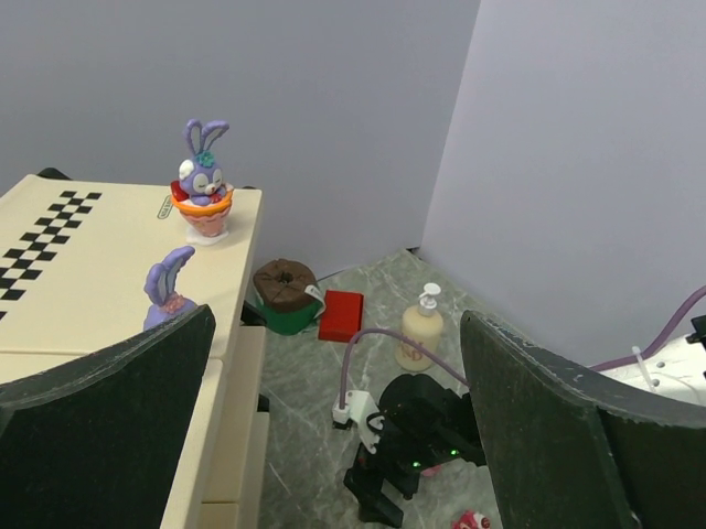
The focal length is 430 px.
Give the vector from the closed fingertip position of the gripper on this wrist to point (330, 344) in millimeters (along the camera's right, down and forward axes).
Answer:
(-37, 139, 728)

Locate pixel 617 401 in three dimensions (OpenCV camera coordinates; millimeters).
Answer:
(45, 23, 72)

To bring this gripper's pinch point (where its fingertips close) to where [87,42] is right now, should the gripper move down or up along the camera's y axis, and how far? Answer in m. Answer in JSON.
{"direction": "up", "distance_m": 0.286}

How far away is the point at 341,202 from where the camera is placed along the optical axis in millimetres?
927

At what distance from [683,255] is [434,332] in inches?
16.81

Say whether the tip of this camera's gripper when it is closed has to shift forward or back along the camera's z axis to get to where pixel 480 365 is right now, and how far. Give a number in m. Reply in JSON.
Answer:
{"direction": "back", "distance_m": 0.023}

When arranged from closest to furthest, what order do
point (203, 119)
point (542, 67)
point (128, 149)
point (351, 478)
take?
point (351, 478) < point (128, 149) < point (203, 119) < point (542, 67)

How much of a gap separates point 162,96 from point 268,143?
190 millimetres

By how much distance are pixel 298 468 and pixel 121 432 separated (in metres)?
0.64

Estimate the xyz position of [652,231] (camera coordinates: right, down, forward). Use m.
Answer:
(0.512, -0.060, 0.726)

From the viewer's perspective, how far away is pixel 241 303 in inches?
13.62

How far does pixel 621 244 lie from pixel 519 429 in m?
0.81

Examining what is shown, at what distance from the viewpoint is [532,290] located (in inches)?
37.69

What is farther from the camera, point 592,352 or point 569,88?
point 592,352

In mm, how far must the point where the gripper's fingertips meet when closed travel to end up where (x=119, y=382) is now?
72

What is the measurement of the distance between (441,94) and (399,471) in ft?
2.42

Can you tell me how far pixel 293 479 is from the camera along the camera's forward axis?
2.151ft

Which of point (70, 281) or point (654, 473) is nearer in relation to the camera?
point (654, 473)

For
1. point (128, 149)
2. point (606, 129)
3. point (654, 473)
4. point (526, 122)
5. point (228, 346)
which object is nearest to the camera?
point (654, 473)

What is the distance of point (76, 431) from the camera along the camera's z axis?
78mm

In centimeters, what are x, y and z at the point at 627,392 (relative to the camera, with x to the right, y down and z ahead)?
(5.1, 2.3, 7.9)

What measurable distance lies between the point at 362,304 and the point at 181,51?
58.0 cm

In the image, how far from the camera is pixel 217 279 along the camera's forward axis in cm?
34.8

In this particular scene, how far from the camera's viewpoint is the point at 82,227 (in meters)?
0.39

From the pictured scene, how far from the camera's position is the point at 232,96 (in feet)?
2.15

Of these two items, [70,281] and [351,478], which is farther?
[351,478]

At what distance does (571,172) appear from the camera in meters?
0.80
